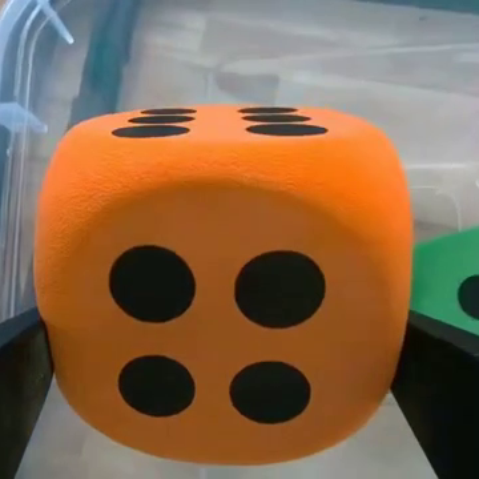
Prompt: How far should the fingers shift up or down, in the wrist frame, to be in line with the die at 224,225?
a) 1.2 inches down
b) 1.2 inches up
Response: b

